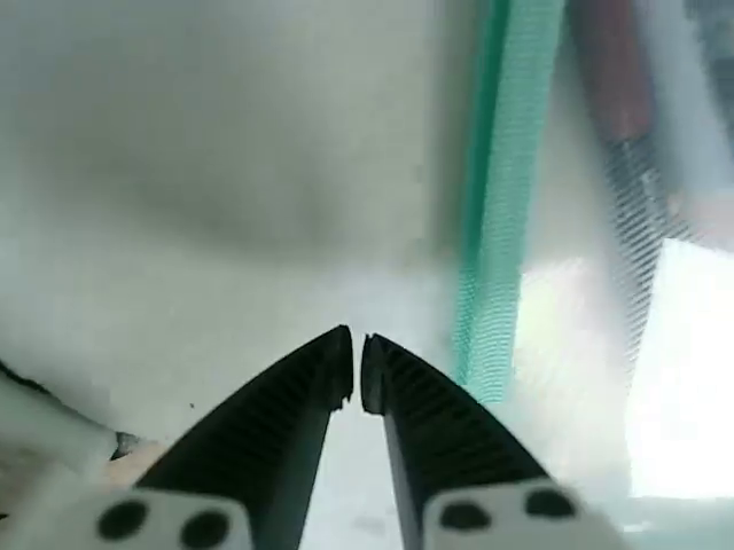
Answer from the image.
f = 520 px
### Compute the depth of point (x=593, y=63) in camera coordinates.
(A) 8.2 cm
(B) 13.4 cm
(B) 13.4 cm

### How far apart, point to point, are point (x=579, y=374) and point (x=24, y=157)?
(A) 17.4 cm
(B) 25.6 cm
(A) 17.4 cm

### Guess how far point (x=496, y=258) is from the lens.
(A) 7.6 cm
(B) 15.0 cm
(B) 15.0 cm

### Point (x=623, y=83): more than 8.2 cm from the lens or not?
(A) No
(B) Yes
(B) Yes

### Estimate the real-world distance between point (x=496, y=258) and point (x=169, y=268).
(A) 9.3 cm
(B) 6.2 cm
(A) 9.3 cm

### Find the distance between point (x=169, y=268) and the camera.
(A) 6.7 cm
(B) 14.6 cm
(B) 14.6 cm

